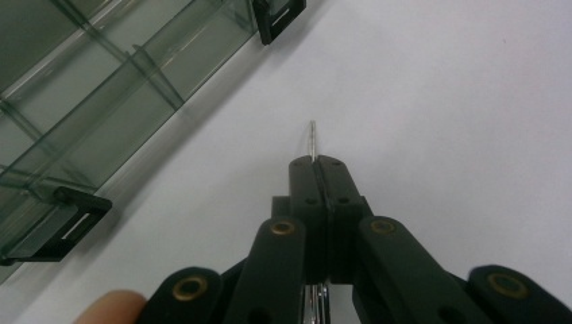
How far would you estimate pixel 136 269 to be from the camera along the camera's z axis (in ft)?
0.37

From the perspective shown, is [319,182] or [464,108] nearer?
[319,182]

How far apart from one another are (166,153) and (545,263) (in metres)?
0.16

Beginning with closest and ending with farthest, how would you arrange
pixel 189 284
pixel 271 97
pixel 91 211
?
pixel 189 284 < pixel 91 211 < pixel 271 97

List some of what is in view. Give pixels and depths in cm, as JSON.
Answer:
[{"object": "thin metal pin", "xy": [312, 138], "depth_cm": 12.6}]

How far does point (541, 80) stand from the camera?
13.5cm

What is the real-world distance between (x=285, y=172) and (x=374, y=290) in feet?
0.22

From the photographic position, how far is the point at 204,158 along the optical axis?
0.12 m

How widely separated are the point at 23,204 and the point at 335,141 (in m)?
0.11

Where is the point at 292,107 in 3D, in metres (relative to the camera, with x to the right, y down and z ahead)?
(0.003, -0.024, 0.130)

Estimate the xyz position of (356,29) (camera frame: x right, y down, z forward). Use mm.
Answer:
(34, -63, 139)

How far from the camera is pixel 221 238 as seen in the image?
0.12 m

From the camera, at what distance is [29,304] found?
0.11 m

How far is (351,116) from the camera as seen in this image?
129 millimetres

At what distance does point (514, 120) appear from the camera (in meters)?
0.13

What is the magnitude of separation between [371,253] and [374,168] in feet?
0.22

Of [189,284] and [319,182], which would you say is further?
[319,182]

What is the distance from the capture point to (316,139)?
0.13 meters
